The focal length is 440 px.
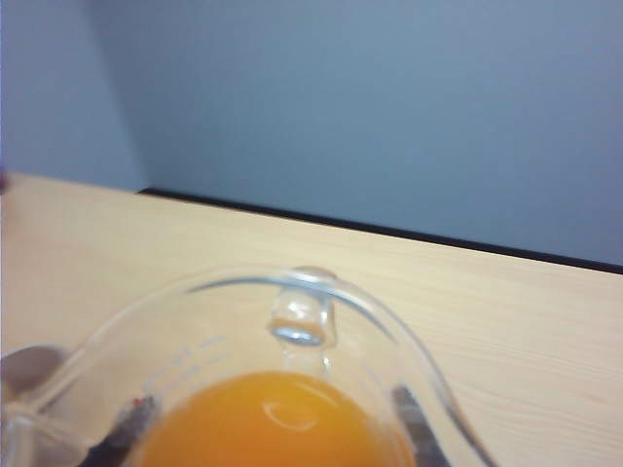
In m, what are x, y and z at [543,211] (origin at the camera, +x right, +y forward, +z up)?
(0.753, 1.479, 0.068)

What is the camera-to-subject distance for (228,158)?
6.528 ft

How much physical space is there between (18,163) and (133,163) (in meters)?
0.590

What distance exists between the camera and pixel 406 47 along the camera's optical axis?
4.555 ft

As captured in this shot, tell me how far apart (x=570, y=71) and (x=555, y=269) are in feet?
3.220

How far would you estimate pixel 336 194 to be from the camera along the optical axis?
5.921 feet

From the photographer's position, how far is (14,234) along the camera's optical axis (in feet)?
2.338

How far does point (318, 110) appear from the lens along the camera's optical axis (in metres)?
1.637

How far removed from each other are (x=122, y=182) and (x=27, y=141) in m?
0.510

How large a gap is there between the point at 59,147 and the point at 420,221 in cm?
158.5

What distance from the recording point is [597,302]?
46.3 cm

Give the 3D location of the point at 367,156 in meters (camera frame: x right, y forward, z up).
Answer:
(0.187, 1.645, 0.283)

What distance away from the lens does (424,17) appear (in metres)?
1.324

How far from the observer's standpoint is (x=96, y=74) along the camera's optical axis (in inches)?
80.83

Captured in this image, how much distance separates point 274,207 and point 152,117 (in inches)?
28.42

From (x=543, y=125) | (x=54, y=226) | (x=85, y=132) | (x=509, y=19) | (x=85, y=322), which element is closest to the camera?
(x=85, y=322)

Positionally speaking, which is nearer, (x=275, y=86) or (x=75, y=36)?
(x=275, y=86)

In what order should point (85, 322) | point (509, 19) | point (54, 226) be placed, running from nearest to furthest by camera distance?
point (85, 322) → point (54, 226) → point (509, 19)

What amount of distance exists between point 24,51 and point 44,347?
187.4 cm

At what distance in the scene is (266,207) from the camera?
2.050 meters

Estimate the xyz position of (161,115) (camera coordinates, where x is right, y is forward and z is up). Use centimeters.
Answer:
(-72.1, 205.3, 54.0)

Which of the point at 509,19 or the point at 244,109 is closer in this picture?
the point at 509,19

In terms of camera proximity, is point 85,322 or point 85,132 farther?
point 85,132
